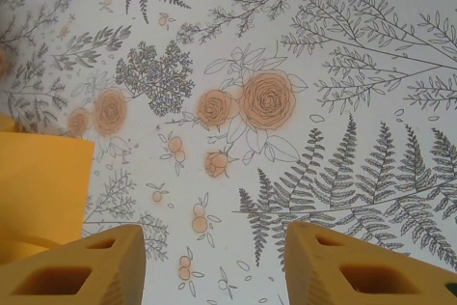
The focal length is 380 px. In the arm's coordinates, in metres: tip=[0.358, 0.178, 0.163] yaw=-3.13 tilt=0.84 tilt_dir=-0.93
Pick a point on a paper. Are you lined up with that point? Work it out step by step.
Paper: pixel (40, 182)
Where the gripper would land if lowered vertically: (356, 204)
Error right in the picture ≈ -0.281 m
Error up in the picture ≈ 0.011 m
Picture right, in the arm's axes = (cos(yaw), sin(yaw)) = (cos(-3.13), sin(-3.13)) = (-1.000, -0.012)
Picture up, in the arm's axes = (-sin(yaw), cos(yaw)) = (0.012, -1.000)
Move = error right · picture right + error up · picture up = -0.281 · (-1.000, -0.012) + 0.011 · (0.012, -1.000) = (0.281, -0.008) m
Goal = tip + move = (0.358, 0.178) + (0.281, -0.008) = (0.639, 0.170) m
Distance to move = √(0.281² + (-0.008)²) = 0.281 m
Lined up (within 0.02 m)? 0.281 ≥ 0.02, so no
